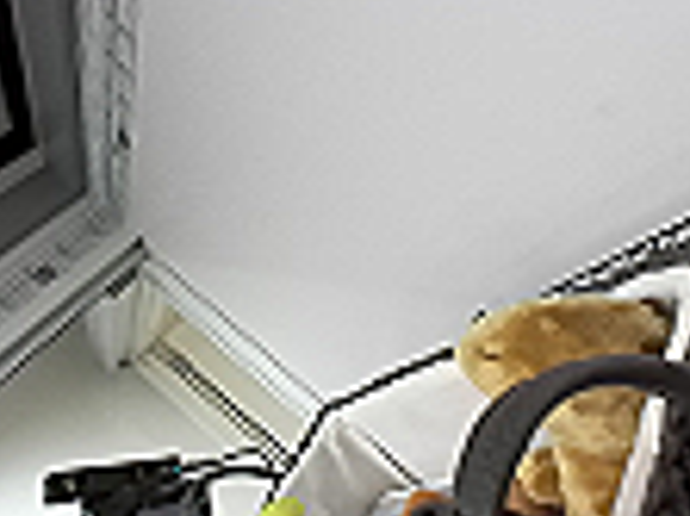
Relative to the camera, the spot at (40,177) sits at a depth of 1.500 metres.
The spot at (270,220) has a depth from the camera of 1.100 metres.
The real-world distance between the spot at (96,40) and the spot at (320,282) is approximately 0.607 metres.
From where the picture was taken, the spot at (9,208) is about 1.441 metres away.
The distance from the spot at (649,108) to the spot at (40,177) is 1.483 metres.
The front-to-back separation from the spot at (649,108) back to the spot at (257,170) is 0.484 metres.
The distance from the camera to the spot at (320,282) is 1.144 metres.
